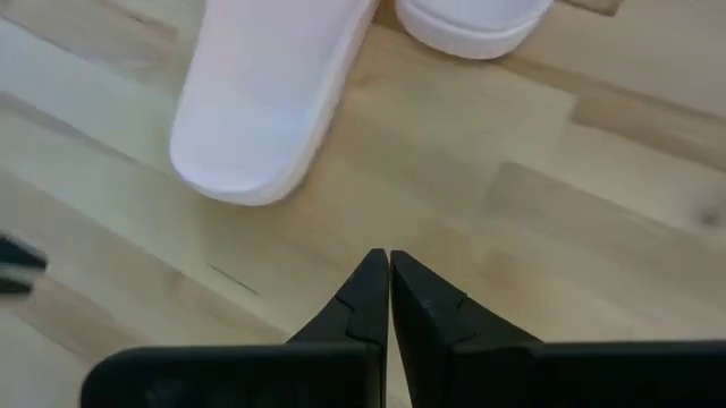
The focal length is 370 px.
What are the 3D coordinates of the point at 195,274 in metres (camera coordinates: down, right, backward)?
(0.041, -0.096, -0.212)

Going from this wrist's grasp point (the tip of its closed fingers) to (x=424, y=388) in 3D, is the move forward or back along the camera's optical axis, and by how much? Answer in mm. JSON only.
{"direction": "back", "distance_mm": 35}

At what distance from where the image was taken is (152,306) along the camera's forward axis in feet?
0.706

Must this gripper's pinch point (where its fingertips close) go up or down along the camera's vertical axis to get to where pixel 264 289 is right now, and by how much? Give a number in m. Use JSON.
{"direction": "down", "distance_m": 0.029}

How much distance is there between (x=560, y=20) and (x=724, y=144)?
95 mm

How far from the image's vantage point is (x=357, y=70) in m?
0.207

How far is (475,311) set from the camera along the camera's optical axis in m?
0.069

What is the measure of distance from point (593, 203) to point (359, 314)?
159 millimetres

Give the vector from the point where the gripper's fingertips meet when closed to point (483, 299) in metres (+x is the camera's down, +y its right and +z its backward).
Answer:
(0.029, 0.050, -0.072)

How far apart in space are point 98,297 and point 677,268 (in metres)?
0.313

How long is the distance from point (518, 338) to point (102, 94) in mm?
281

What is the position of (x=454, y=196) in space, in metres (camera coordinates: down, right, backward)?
(-0.004, 0.048, -0.189)

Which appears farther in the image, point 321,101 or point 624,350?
point 321,101

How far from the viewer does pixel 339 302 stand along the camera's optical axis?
0.071m

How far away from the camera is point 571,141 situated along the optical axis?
181mm

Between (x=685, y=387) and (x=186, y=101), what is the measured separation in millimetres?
223

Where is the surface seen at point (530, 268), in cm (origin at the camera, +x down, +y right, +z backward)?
(3.1, 8.2, -17.8)

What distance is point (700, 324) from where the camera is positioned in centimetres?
16.2

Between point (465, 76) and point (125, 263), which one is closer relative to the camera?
point (465, 76)

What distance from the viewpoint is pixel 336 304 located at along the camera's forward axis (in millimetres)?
71

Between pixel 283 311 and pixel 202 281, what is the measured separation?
5.2 centimetres

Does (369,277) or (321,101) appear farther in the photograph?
(321,101)

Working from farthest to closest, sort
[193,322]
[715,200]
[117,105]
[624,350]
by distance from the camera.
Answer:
[117,105]
[193,322]
[715,200]
[624,350]

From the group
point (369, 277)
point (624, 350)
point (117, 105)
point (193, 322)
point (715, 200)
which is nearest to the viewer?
point (624, 350)

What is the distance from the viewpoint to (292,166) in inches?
7.39

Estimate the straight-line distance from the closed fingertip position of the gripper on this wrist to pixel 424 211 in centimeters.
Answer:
8.6

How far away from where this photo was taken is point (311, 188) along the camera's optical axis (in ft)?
0.671
